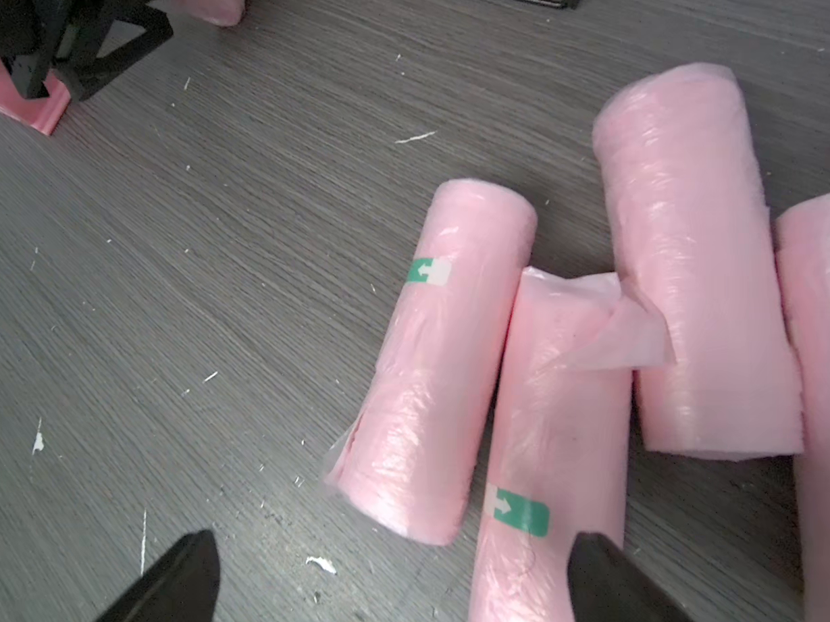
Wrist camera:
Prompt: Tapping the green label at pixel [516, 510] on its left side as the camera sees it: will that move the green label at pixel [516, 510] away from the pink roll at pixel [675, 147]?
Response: no

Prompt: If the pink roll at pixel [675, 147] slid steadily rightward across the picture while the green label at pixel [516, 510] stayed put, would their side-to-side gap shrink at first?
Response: no

